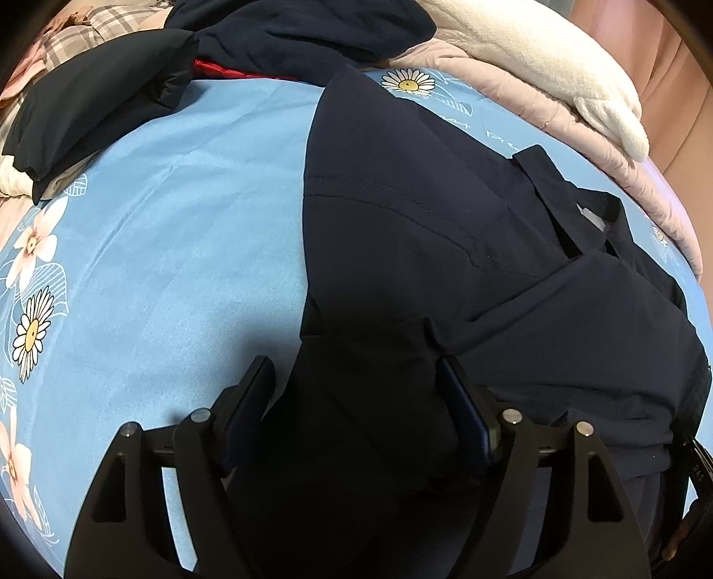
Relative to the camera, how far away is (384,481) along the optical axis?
3.40 inches

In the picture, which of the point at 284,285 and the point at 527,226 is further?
the point at 527,226

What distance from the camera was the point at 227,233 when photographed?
137 mm

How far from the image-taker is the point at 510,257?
0.463 ft

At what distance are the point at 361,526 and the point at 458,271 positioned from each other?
126mm

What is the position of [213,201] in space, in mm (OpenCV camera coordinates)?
(-89, -55, 146)

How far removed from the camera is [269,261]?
0.13 meters

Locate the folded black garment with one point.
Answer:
(89,111)

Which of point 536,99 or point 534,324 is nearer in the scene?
point 534,324

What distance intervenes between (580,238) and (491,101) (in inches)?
11.82

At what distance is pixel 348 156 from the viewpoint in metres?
0.14

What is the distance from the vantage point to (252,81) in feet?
0.79

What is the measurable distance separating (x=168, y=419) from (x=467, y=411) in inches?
4.61

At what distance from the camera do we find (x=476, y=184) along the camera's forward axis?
153mm

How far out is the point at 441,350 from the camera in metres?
0.12

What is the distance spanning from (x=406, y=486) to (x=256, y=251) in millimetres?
129

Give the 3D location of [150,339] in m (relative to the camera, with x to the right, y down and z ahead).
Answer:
(-0.098, 0.023, 0.101)

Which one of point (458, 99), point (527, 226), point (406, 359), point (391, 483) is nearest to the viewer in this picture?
point (391, 483)

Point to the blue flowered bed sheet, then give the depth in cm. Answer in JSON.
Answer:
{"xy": [178, 222], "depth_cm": 13.6}
